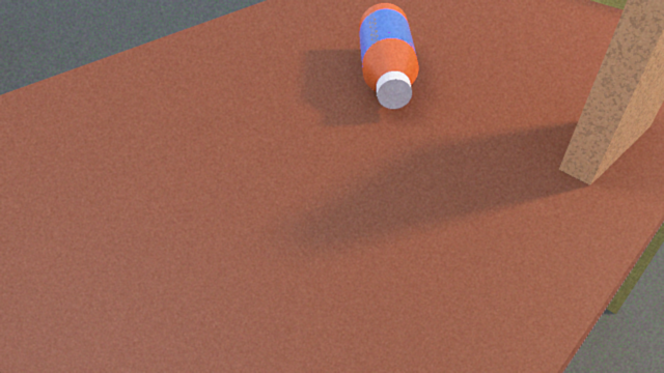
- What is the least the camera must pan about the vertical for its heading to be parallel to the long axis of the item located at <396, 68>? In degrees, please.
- 1 degree
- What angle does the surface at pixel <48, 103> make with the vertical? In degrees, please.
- 90 degrees
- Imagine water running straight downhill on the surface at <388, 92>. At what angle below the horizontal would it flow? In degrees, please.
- 90 degrees
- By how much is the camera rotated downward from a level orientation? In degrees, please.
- 41 degrees
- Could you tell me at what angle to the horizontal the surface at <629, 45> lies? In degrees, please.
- 90 degrees
